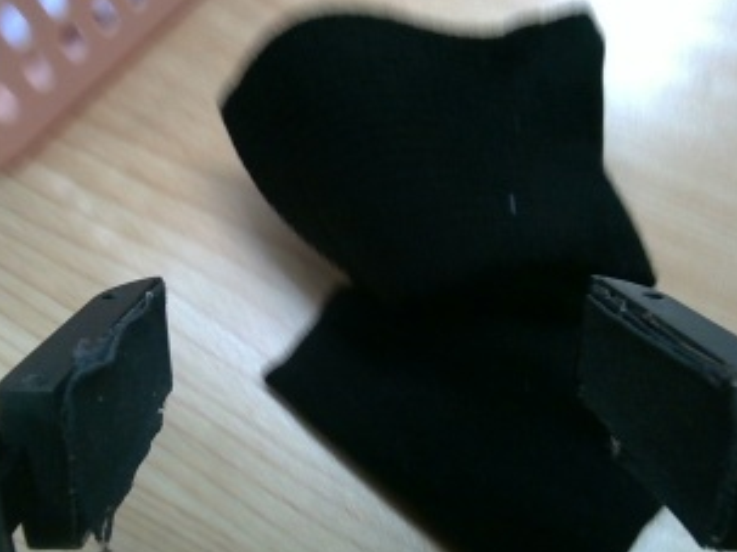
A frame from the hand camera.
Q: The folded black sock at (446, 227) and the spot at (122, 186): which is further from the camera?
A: The spot at (122, 186).
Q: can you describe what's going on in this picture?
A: a gripper with two dark, worn fingers is open above a light surface with wood grain. a folded black cloth item, maybe a sock, lies below it. part of a pink thing with holes in it shows in the top left corner.
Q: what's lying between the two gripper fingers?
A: a piece of black fabric
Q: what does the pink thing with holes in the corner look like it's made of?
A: it looks like it's made of plastic.
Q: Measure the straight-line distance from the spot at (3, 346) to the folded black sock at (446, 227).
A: Around 12.4cm.
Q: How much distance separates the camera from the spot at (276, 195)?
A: Around 14.0cm.
